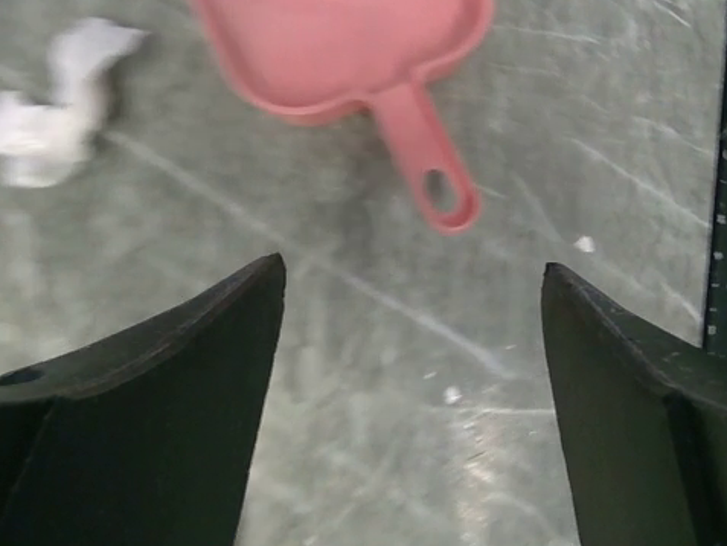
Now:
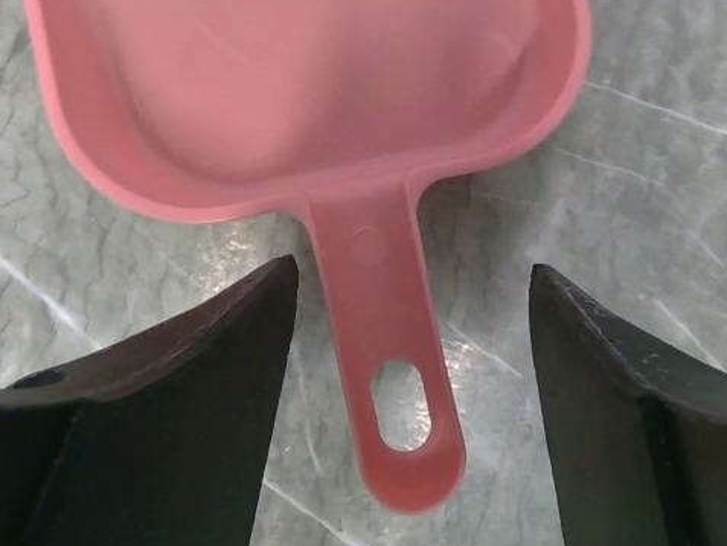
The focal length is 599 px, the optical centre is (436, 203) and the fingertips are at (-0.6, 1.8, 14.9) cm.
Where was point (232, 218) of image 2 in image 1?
[330, 110]
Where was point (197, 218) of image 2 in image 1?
[310, 110]
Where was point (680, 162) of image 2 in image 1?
[564, 59]
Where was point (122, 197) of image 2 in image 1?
[271, 107]
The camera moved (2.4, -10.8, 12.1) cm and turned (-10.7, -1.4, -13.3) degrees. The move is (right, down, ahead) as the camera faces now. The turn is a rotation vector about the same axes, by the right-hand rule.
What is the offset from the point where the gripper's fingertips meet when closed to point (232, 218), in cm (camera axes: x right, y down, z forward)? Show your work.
Match in image 1: (330, 110)
Lens distortion: small
With the camera's turn undone = (330, 110) rotated by (10.7, 1.4, 13.3) degrees = (379, -30)
Parallax in y = -30 - 218 = -248 px
Pixels from centre = -30 - 203 = -233 px
Depth = (focal length * move down - pixels from centre * move ahead) / parallax = (599 * (-10.8) - (-233) * 12.1) / (-248) = (-6469.2 - (-2819.3)) / (-248) = -3649.9 / (-248) = 14.7 cm
Right of the camera = (x - centre x) * depth / focal length = (232 - 436) * 14.7 / 599 = -5.0 cm
Down from the camera = (y - centre y) * depth / focal length = (218 - 203) * 14.7 / 599 = 0.4 cm
From the fingertips = (right, down, depth) - fingertips = (-5.0, 0.4, 14.7) - (-0.6, 1.8, 14.9) = (-4.4, -1.4, -0.2) cm
Between the fingers? maybe
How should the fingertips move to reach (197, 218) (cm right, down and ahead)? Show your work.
Match in image 1: (310, 110)
Lens distortion: small
With the camera's turn undone = (310, 110) rotated by (10.7, 1.4, 13.3) degrees = (358, -34)
Parallax in y = -34 - 218 = -252 px
Pixels from centre = -34 - 203 = -237 px
Depth = (focal length * move down - pixels from centre * move ahead) / parallax = (599 * (-10.8) - (-237) * 12.1) / (-252) = (-6469.2 - (-2867.7)) / (-252) = -3601.5 / (-252) = 14.3 cm
Right of the camera = (x - centre x) * depth / focal length = (197 - 436) * 14.3 / 599 = -5.7 cm
Down from the camera = (y - centre y) * depth / focal length = (218 - 203) * 14.3 / 599 = 0.4 cm
From the fingertips = (right, down, depth) - fingertips = (-5.7, 0.4, 14.3) - (-0.6, 1.8, 14.9) = (-5.1, -1.4, -0.6) cm
Between the fingers? no
